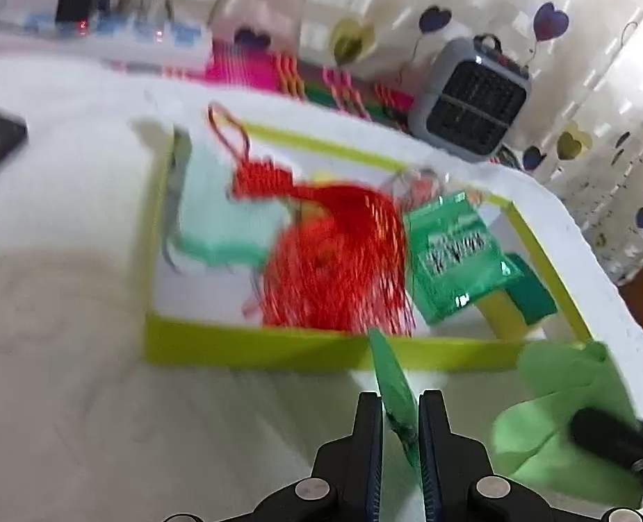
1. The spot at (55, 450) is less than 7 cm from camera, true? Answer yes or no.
No.
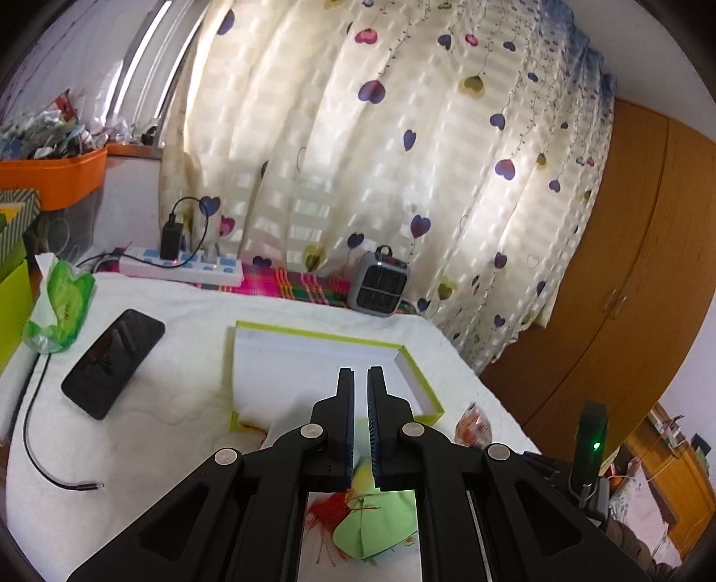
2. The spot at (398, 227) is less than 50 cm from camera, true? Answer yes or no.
No.
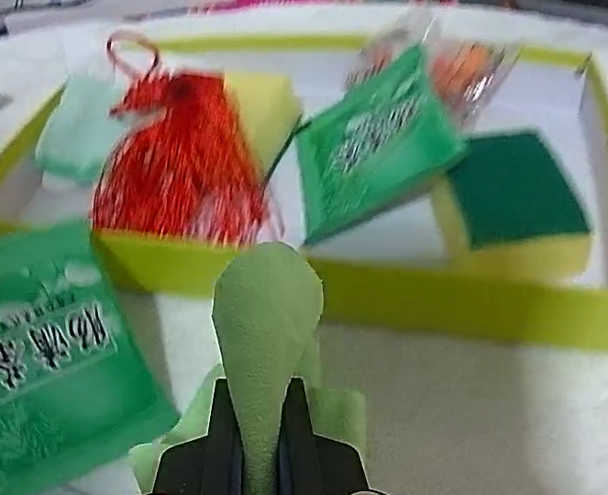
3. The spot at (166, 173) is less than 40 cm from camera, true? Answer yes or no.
Yes.
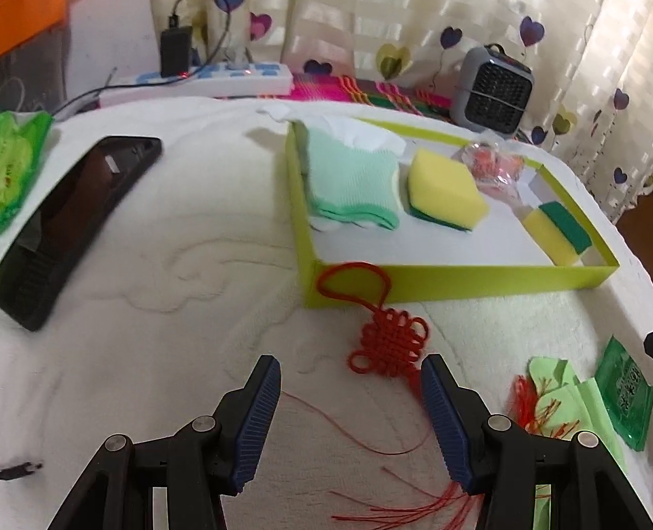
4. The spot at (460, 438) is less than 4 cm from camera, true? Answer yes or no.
No.
